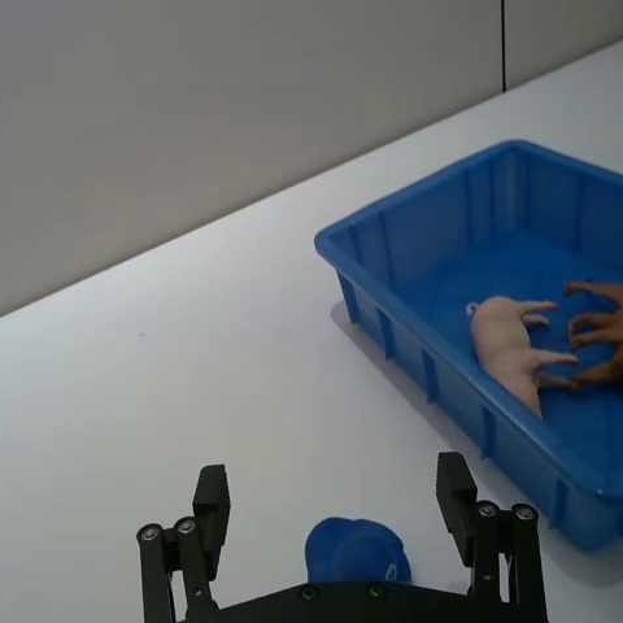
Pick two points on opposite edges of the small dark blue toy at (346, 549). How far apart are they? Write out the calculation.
True span: about 4.4 cm
Edge pixels: (305, 549), (404, 550)
Apparent span = sqrt((404 - 305)^2 + (550 - 549)^2) = 99 px
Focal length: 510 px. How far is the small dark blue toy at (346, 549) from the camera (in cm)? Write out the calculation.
Depth = focal length * true span / apparent span = 510 * 4.4 / 99 = 22.7 cm
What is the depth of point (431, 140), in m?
0.57
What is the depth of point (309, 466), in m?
0.30
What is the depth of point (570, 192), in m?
0.35
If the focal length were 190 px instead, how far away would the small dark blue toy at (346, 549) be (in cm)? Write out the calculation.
Depth = focal length * true span / apparent span = 190 * 4.4 / 99 = 8.4 cm
